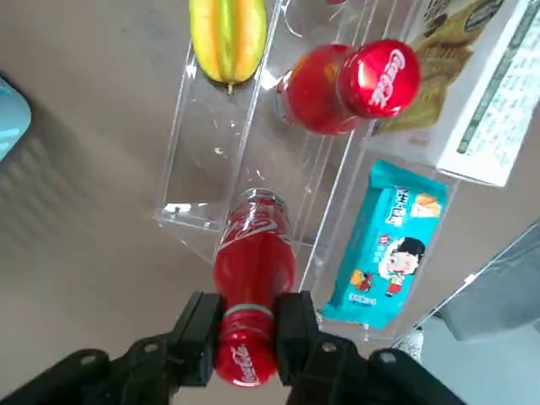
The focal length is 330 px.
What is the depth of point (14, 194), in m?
0.368
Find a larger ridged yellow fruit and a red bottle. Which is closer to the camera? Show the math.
Larger ridged yellow fruit: pixel (228, 27), depth ≈ 28.1 cm
Red bottle: pixel (340, 86), depth ≈ 13.4 cm
Depths: 13.4 < 28.1
Closer to the camera: red bottle
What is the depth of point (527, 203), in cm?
42.9
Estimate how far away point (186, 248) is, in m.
0.404
